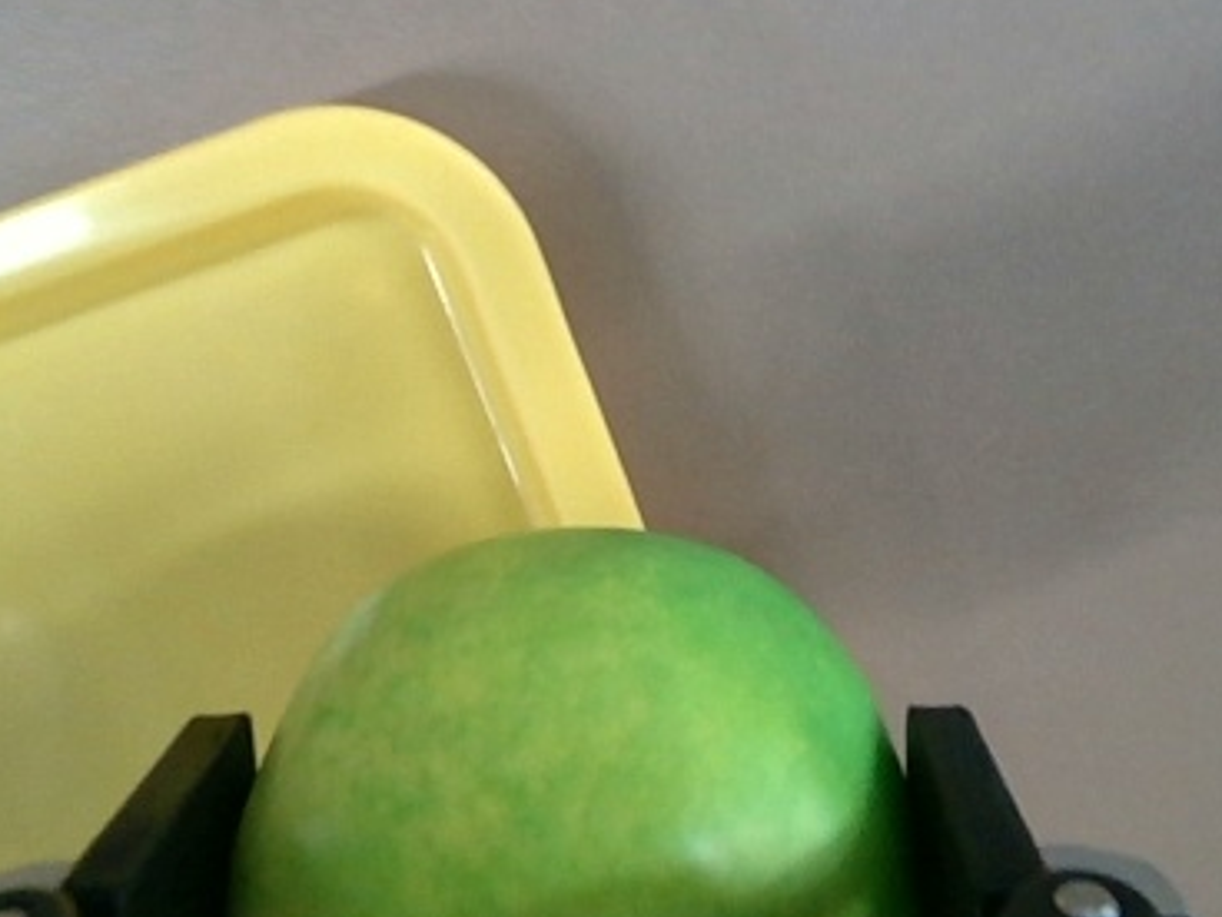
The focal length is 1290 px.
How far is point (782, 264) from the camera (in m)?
0.26
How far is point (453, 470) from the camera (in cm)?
25.3
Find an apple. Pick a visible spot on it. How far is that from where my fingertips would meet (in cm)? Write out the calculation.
Where the fingertips would meet: pixel (581, 749), depth ~ 16.4 cm
Apple: pixel (572, 815), depth ~ 12.8 cm
Forward = object depth - fingertip depth = 12.8 - 16.4 = -3.6 cm
Right of the fingertips ~ 0.1 cm
Down from the fingertips ~ -0.6 cm
Total distance = sqrt(forward**2 + right**2 + down**2) = sqrt((-3.6)**2 + 0.1**2 + (-0.6)**2) = 3.7 cm
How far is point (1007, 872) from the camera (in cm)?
11.6
